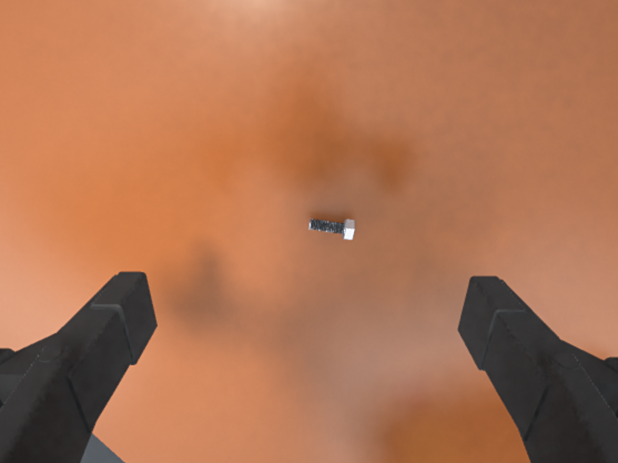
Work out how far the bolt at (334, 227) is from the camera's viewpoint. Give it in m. 0.176 metres
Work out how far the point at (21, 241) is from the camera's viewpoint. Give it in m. 0.187 metres
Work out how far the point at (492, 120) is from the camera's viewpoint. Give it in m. 0.162 metres
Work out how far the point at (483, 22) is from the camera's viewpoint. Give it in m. 0.145 metres
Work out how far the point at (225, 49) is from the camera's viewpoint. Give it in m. 0.149 metres
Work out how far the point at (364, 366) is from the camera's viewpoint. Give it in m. 0.227 metres
